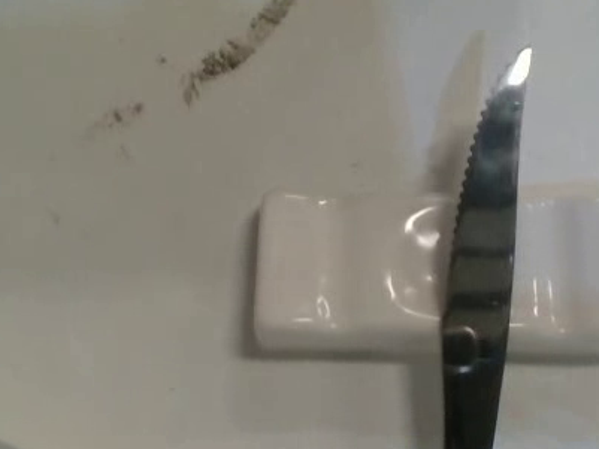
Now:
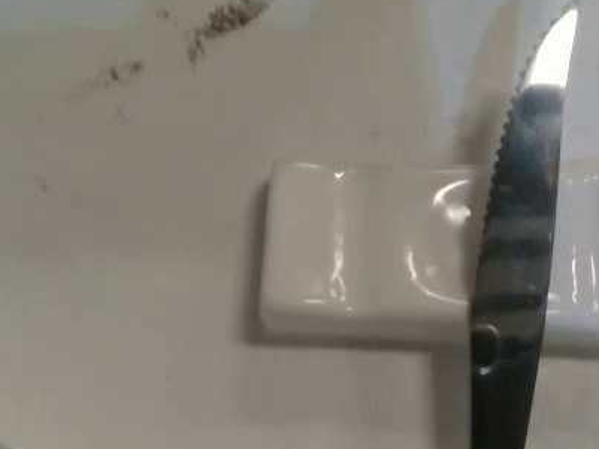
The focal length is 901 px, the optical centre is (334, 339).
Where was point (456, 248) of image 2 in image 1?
[428, 269]
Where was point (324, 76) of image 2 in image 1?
[307, 114]
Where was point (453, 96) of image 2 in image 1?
[424, 130]
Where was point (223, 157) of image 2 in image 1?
[217, 189]
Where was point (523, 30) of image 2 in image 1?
[486, 69]
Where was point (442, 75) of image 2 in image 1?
[414, 111]
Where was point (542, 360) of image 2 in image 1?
[507, 367]
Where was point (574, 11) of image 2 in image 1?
[528, 50]
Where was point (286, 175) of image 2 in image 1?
[274, 206]
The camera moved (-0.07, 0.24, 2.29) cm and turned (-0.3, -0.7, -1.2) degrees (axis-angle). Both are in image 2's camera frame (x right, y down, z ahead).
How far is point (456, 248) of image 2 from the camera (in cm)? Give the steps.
Match in image 1: (428, 269)
Lens distortion: small
Corrected for the turn = (428, 269) rotated by (0.3, 0.7, 1.2) degrees = (441, 266)
Shift in y = 266 - 248 = 18 px
Pixels from centre = 266 - 339 = -73 px
Depth = (focal length * move down - pixels from centre * move ahead) / shift = (901 * 0.24 - (-73) * 2.29) / 18 = (216.24 - (-167.17)) / 18 = 383.41 / 18 = 21.3 cm
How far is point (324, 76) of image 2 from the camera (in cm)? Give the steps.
Match in image 1: (307, 114)
Lens distortion: small
Corrected for the turn = (307, 114) rotated by (0.3, 0.7, 1.2) degrees = (323, 109)
Shift in y = 109 - 76 = 33 px
Pixels from centre = 109 - 339 = -230 px
Depth = (focal length * move down - pixels from centre * move ahead) / shift = (901 * 0.24 - (-230) * 2.29) / 33 = (216.24 - (-526.7)) / 33 = 742.94 / 33 = 22.5 cm
